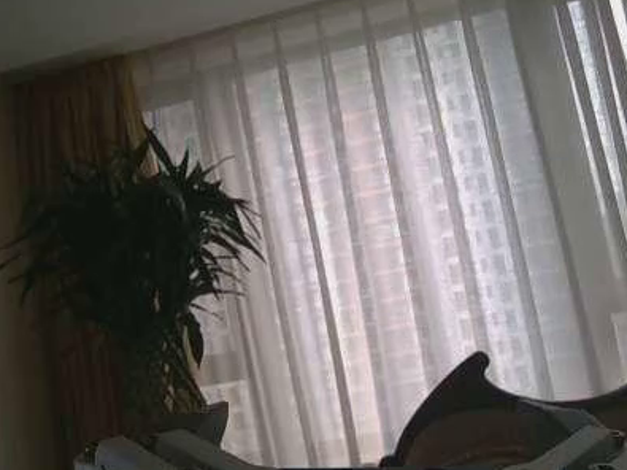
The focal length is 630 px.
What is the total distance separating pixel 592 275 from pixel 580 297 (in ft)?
0.310

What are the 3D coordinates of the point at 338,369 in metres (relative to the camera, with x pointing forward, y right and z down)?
(2.421, 0.099, 0.525)

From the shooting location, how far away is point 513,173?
235.4 centimetres

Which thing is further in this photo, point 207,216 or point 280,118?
point 280,118

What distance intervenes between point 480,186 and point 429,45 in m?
0.596

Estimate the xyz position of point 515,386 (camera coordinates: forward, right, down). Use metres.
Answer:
(2.266, 0.751, 0.564)

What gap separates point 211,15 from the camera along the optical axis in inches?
93.52

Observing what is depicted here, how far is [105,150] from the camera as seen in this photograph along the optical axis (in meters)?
2.542

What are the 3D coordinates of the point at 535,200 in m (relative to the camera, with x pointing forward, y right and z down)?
(2.327, 0.837, -0.129)

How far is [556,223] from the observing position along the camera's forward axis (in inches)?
90.68

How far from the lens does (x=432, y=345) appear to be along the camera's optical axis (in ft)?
7.727

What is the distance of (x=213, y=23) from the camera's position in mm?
2442

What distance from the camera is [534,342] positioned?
7.465 feet

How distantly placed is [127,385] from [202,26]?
4.583 feet

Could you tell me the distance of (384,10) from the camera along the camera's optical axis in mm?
2527

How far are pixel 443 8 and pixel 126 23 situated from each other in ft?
3.933

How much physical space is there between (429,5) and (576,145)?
31.30 inches

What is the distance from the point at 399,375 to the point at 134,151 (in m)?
1.275

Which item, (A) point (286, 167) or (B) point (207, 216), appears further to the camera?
(A) point (286, 167)

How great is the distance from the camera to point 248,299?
2.540 m
